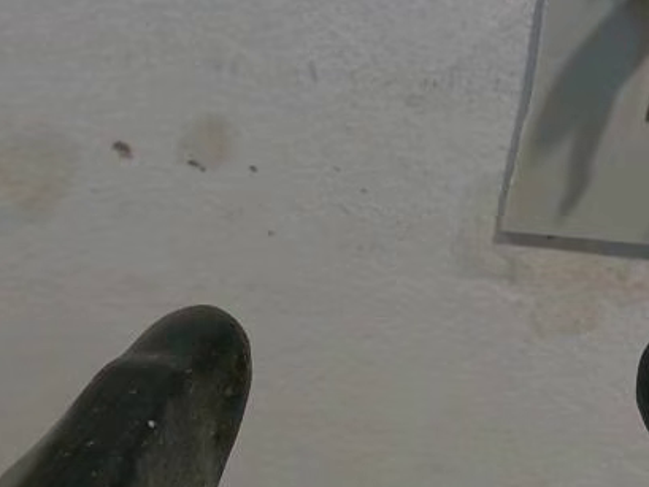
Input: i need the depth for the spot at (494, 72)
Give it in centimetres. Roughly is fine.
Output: 31
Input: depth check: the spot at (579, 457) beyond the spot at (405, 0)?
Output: Yes
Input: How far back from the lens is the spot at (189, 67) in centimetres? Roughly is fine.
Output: 32
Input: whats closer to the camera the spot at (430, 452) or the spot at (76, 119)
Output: spot at (76, 119)
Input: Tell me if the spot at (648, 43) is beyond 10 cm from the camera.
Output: Yes
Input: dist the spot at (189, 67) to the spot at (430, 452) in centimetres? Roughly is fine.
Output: 25
